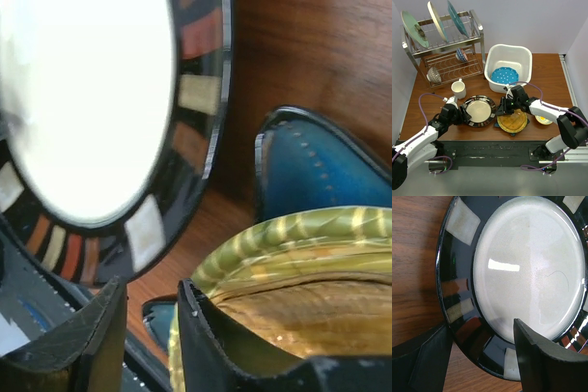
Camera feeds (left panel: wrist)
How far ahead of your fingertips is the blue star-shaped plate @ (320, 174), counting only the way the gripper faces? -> 1.1 centimetres.
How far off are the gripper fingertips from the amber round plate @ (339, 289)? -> 6.7 centimetres.
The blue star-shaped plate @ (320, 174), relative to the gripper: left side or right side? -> Right.
